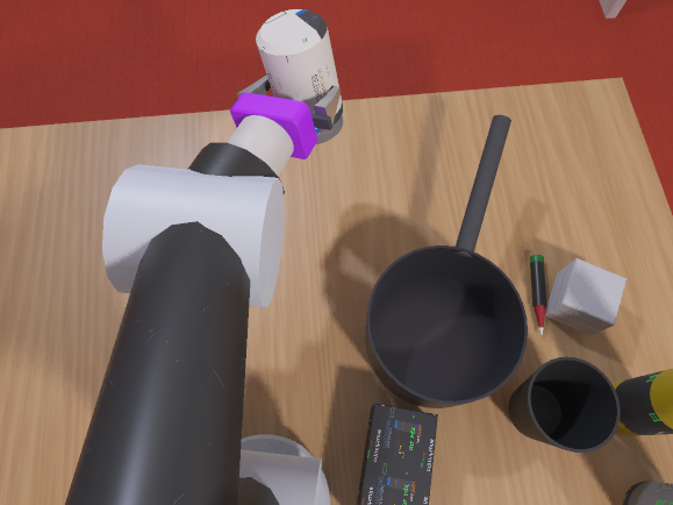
- I want to know how far the cube @ (586, 297) is from the camera.
A) 153.9 centimeters
B) 59.6 centimeters
C) 247.2 centimeters
D) 95.8 centimeters
- B) 59.6 centimeters
- Find the distance between the point at (570, 336) and the camera.
A) 139.2 centimeters
B) 13.6 centimeters
C) 29.6 centimeters
D) 64.2 centimeters
- D) 64.2 centimeters
- Please tell me the depth of the cup @ (566, 406) as seen from the camera.
A) 41.6 centimeters
B) 85.3 centimeters
C) 122.1 centimeters
D) 59.6 centimeters
- D) 59.6 centimeters
- What is the distance between the camera and the point at (246, 204)?
A) 71.8 centimeters
B) 39.7 centimeters
C) 21.9 centimeters
D) 12.1 centimeters
- B) 39.7 centimeters
